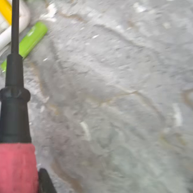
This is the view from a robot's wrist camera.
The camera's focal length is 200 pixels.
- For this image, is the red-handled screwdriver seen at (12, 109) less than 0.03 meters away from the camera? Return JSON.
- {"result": false}
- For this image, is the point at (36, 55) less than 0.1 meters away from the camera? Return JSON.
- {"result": false}
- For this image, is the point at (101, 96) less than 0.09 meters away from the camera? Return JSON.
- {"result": false}
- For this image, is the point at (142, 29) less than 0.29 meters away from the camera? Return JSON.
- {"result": true}
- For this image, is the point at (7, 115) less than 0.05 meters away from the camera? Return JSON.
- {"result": false}
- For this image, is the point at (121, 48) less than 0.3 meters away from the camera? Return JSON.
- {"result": true}
